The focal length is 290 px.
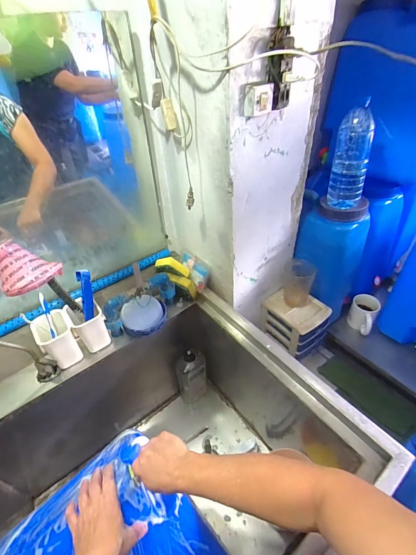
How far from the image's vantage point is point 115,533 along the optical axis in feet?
1.39

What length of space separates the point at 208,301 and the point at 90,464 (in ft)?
1.51

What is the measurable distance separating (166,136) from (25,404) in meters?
0.70

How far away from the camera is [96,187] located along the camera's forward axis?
131.2 centimetres

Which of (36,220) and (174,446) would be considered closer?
(174,446)

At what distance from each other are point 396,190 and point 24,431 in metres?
1.35

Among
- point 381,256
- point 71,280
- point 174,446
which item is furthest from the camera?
point 381,256

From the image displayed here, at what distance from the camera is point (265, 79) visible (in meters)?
0.50

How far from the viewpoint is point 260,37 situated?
461 mm

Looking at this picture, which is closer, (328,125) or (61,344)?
(61,344)

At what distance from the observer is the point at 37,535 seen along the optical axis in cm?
48.2

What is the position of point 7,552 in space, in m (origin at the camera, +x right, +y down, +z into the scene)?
(-0.336, 0.459, 0.484)

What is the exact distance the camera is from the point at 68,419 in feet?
3.15

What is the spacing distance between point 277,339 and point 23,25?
2.13m

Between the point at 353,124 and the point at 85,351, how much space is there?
83.8 cm

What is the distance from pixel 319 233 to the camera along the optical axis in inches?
32.70

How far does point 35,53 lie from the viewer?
1709 mm

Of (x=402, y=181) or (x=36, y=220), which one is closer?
(x=402, y=181)

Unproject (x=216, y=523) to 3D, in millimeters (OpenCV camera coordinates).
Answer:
(23, 653, 768)

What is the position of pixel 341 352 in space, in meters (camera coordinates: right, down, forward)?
(0.460, 0.259, 0.999)

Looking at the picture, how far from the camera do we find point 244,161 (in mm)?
568

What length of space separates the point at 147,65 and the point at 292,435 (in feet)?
3.67

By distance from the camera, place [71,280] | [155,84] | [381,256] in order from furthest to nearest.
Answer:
[381,256], [71,280], [155,84]
